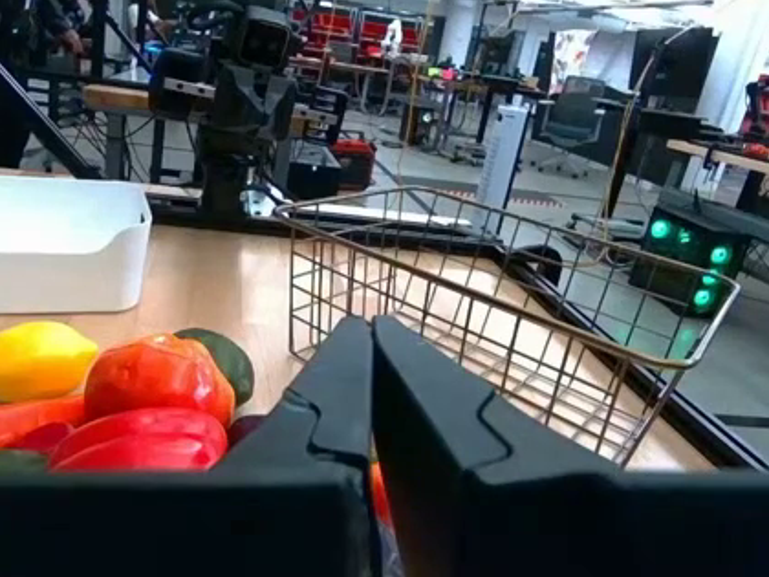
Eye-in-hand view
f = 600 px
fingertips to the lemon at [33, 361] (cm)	30.9
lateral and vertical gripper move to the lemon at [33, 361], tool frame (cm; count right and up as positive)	[-17.4, -13.5]
